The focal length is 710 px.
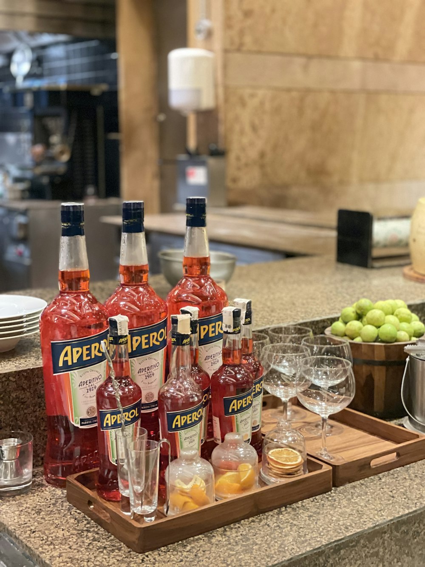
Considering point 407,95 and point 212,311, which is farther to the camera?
point 407,95

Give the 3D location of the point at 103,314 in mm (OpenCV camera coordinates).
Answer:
(-171, 48, 1119)

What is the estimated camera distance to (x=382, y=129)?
6223mm

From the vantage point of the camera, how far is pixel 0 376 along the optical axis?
123 centimetres

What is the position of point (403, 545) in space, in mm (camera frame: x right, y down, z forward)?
(301, 413, 1120)

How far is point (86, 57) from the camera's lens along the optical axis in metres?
6.64

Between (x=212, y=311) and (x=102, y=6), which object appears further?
(x=102, y=6)

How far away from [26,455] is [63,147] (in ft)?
17.5

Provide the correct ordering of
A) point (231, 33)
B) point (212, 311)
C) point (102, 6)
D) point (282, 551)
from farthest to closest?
point (102, 6)
point (231, 33)
point (212, 311)
point (282, 551)

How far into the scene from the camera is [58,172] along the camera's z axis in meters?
6.16

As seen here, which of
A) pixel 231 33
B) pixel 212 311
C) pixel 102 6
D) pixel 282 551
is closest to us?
pixel 282 551

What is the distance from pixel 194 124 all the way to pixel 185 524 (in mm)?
4741

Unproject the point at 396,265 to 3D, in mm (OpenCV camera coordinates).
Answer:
(648, -64, 2508)

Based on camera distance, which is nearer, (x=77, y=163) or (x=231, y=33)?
(x=231, y=33)

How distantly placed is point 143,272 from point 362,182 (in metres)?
5.36

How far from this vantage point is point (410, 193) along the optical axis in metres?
6.61

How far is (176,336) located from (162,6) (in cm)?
569

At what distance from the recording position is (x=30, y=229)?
18.3 ft

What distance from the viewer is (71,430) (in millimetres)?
1129

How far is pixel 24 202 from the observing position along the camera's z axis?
230 inches

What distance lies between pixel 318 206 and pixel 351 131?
27.4 inches

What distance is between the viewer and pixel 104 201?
630 centimetres

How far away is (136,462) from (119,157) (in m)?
5.55
